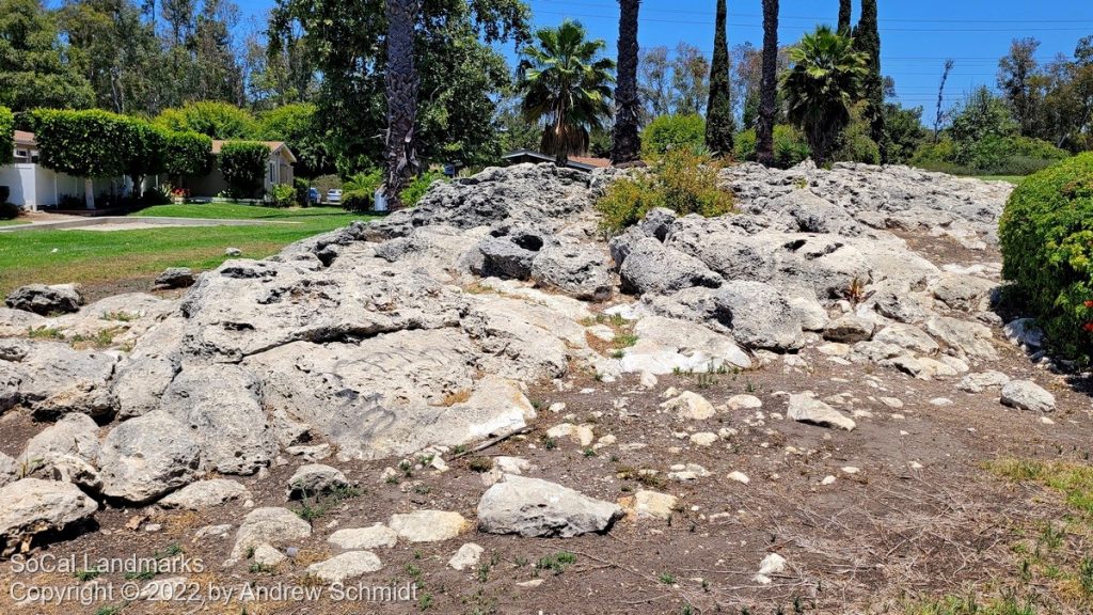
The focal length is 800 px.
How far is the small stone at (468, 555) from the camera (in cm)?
365.4
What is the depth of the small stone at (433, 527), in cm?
396.7
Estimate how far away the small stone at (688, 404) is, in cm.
551.2
